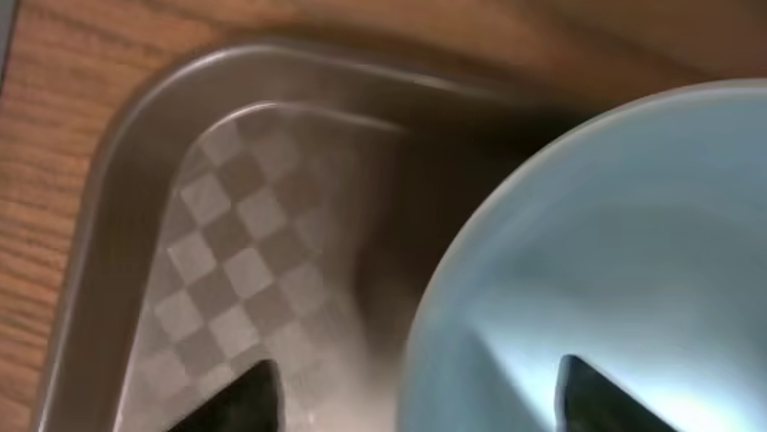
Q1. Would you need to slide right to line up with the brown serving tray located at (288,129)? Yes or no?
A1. no

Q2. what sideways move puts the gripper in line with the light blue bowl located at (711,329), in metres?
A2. 0.071 m to the right

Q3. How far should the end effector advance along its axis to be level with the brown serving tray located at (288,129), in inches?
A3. approximately 2.6 in

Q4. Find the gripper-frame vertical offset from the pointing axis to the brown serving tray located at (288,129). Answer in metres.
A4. 0.041 m up

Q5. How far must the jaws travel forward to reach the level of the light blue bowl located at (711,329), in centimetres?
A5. approximately 1.7 cm

